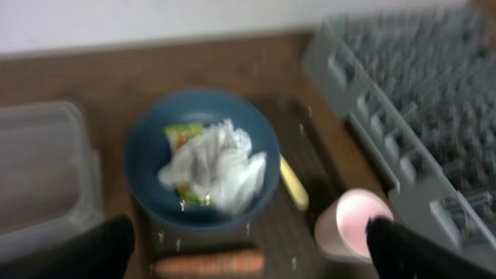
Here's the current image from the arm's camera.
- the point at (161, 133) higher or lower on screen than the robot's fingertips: higher
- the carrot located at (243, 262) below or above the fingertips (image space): below
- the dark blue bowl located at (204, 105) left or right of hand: left
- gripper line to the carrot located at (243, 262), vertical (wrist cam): 0.186 m down
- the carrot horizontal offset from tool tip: 0.007 m to the left
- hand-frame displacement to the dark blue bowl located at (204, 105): 0.069 m to the left / 0.049 m down / 0.295 m forward
